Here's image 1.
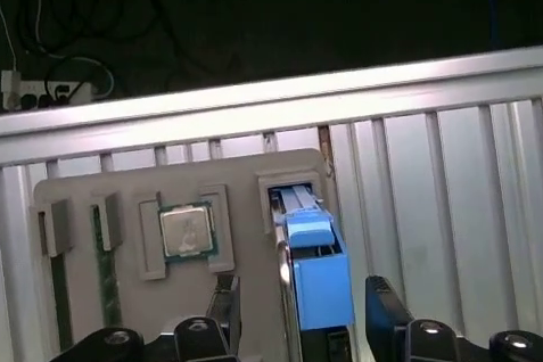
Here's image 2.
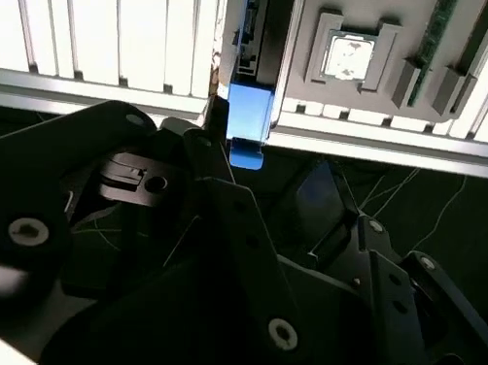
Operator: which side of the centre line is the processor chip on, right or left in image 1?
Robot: Left
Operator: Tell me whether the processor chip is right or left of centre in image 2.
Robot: Right
